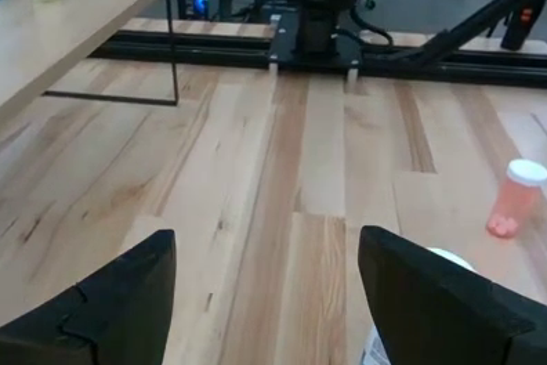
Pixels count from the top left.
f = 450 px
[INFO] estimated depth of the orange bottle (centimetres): 33
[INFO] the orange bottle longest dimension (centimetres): 7
